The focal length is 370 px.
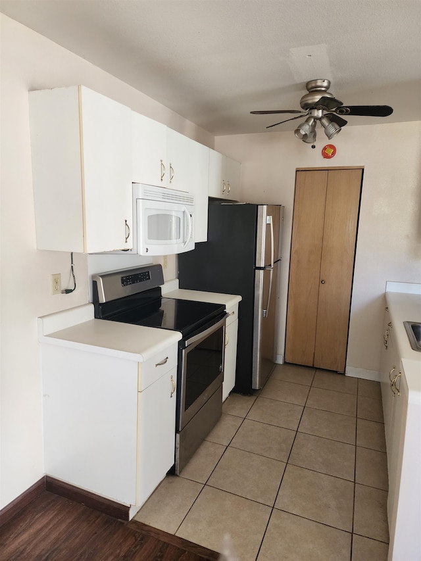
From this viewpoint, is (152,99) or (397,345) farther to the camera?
(152,99)

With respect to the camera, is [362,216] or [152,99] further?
[362,216]

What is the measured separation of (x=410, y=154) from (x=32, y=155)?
9.89 feet

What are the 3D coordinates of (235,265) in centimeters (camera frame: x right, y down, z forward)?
(21, -13, 313)

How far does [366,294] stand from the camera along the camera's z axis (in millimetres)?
3549

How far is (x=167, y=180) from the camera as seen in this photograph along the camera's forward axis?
237 cm

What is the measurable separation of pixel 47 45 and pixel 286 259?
8.77ft

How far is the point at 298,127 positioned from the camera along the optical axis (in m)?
2.58

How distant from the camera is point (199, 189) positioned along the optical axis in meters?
2.82

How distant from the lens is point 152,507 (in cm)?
200

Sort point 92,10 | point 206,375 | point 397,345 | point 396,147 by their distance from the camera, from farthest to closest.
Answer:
1. point 396,147
2. point 206,375
3. point 397,345
4. point 92,10

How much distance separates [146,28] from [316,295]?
2.76 metres

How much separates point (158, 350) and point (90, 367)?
35 centimetres

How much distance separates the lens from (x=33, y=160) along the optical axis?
1804 mm

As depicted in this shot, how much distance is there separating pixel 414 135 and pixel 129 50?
2518 millimetres

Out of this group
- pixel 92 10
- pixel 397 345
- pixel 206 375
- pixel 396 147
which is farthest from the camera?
pixel 396 147

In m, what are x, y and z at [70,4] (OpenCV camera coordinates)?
(-0.58, -1.14, 1.55)

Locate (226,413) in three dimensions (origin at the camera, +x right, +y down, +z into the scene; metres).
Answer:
(0.13, 1.05, 2.96)

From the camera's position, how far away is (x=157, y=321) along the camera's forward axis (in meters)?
2.28

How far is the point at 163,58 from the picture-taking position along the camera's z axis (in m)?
2.05

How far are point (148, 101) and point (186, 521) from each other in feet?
8.76

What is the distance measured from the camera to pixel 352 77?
2.27 m

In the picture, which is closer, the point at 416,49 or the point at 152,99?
the point at 416,49
